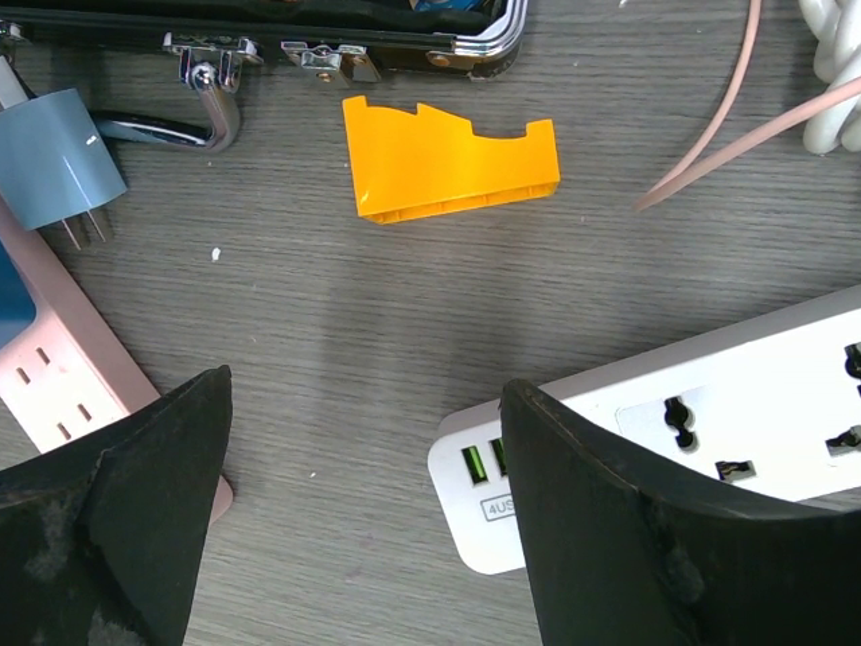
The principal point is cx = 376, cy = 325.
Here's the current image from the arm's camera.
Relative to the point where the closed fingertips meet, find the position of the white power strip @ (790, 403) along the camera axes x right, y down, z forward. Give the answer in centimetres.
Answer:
(12.2, 0.6, 1.6)
